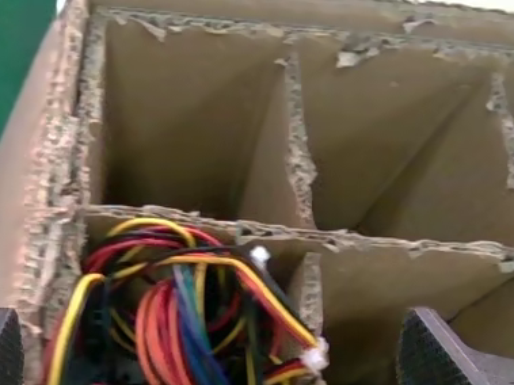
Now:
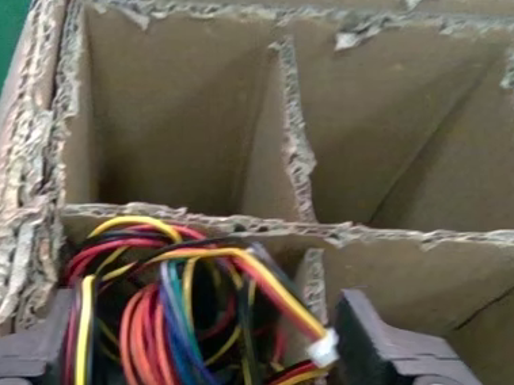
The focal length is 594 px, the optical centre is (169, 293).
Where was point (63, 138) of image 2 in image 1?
[86, 143]
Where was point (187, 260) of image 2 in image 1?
[197, 264]
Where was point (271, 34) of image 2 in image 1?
[278, 51]
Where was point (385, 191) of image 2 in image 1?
[375, 198]
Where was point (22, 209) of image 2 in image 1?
[51, 208]
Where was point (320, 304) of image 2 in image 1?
[317, 304]
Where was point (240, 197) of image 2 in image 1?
[240, 197]
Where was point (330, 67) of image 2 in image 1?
[331, 82]
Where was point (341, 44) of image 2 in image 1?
[342, 62]
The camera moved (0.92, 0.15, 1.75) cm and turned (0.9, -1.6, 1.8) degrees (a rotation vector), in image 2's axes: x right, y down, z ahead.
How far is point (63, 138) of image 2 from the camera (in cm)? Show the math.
Match in image 1: (86, 143)
Lens distortion: small
With the camera's turn undone = (86, 143) rotated by (-0.9, 1.6, -1.8) degrees = (99, 156)
Shift in x = 99 − 63 = 36 px
Pixels from centre = 99 − 169 = -70 px
Depth = (focal length × move right − pixels from centre × move ahead) ÷ shift = (594 × 0.92 − (-70) × 1.75) ÷ 36 = (546.48 − (-122.5)) ÷ 36 = 668.98 ÷ 36 = 18.6 cm
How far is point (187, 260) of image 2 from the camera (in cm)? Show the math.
Match in image 1: (197, 264)
Lens distortion: small
With the camera's turn undone = (197, 264) rotated by (-0.9, 1.6, -1.8) degrees = (213, 272)
Shift in x = 213 − 187 = 26 px
Pixels from centre = 213 − 169 = 44 px
Depth = (focal length × move right − pixels from centre × move ahead) ÷ shift = (594 × 0.92 − 44 × 1.75) ÷ 26 = (546.48 − 77) ÷ 26 = 469.48 ÷ 26 = 18.1 cm
